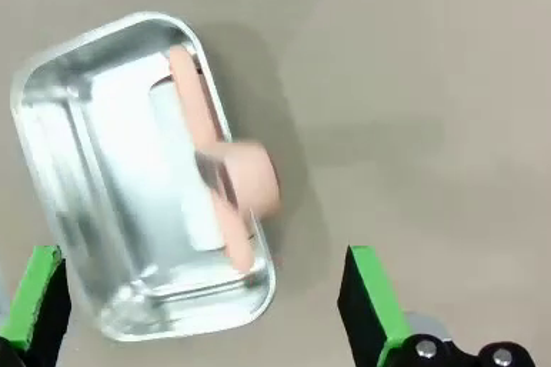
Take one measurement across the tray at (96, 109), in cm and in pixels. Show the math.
True size ≈ 18.7 cm
Edges: (91, 33), (190, 334)
Apparent size = √((190 - 91)² + (334 - 33)²) = 317 px
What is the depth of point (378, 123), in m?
0.307
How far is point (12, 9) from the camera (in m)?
0.366
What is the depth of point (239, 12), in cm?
32.1
